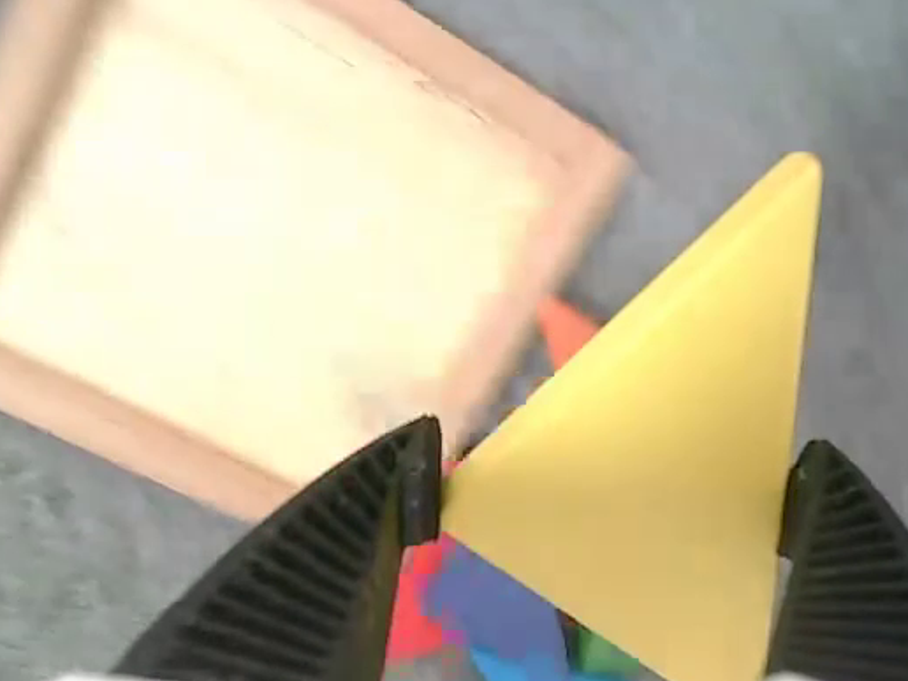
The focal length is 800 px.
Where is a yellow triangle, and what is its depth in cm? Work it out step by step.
Pixel: (625, 495)
Edge pixels: (522, 408), (791, 441)
Apparent size = √((791 − 522)² + (441 − 408)²) = 271 px
Actual size ≈ 3.7 cm
Distance = focal length × actual size / apparent size = 800 × 3.7 / 271 = 10.9 cm
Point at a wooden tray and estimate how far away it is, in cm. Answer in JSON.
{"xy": [257, 222], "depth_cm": 18.4}
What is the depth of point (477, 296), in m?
0.191
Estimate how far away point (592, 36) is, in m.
0.185
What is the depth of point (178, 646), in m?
0.081
